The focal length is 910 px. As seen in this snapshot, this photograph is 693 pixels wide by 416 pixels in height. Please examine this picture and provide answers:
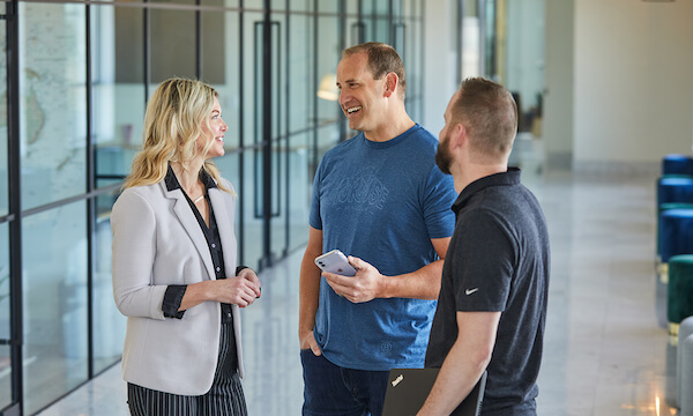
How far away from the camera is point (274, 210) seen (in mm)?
9414

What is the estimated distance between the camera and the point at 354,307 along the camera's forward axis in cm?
282

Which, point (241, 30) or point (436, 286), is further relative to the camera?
point (241, 30)

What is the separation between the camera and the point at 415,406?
6.93ft

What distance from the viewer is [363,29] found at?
13.5 meters

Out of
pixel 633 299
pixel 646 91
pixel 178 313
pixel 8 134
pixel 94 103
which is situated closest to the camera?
pixel 178 313

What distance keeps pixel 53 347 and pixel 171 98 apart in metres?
3.12

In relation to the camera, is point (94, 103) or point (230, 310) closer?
point (230, 310)

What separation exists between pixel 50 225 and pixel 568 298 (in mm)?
4555

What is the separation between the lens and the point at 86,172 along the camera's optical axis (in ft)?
18.0

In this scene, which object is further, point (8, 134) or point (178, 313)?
point (8, 134)

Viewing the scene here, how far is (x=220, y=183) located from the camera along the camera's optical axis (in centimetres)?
285

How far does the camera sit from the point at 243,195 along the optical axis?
8586 millimetres

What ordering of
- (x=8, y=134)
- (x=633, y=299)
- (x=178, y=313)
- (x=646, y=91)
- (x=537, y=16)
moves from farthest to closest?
1. (x=537, y=16)
2. (x=646, y=91)
3. (x=633, y=299)
4. (x=8, y=134)
5. (x=178, y=313)

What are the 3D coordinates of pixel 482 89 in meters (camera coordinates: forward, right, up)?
(2.08, 0.31, 0.27)

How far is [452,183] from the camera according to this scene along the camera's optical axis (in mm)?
2742

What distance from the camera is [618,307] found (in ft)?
24.8

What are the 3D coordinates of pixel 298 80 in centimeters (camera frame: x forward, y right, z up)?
(1009, -53, 141)

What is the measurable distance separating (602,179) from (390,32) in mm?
4702

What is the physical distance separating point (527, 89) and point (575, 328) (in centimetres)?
1544

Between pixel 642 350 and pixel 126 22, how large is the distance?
4.17m

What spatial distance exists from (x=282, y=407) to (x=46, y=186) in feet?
5.89

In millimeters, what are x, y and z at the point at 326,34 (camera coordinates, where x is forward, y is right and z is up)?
(11289, -251, 2154)
